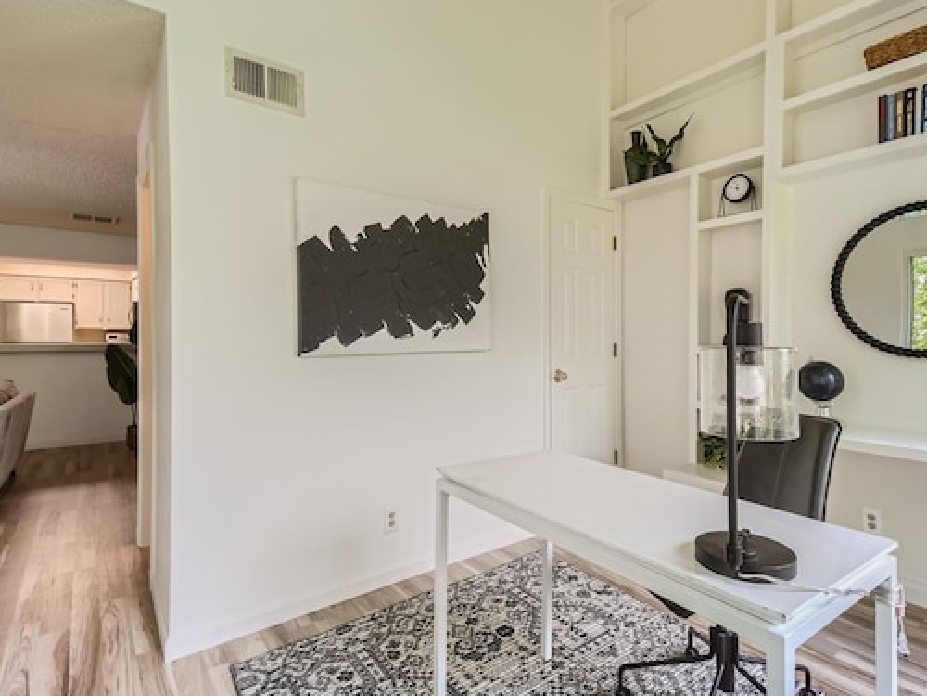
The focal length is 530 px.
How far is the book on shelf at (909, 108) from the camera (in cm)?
231.2
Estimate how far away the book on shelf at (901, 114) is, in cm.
233.2
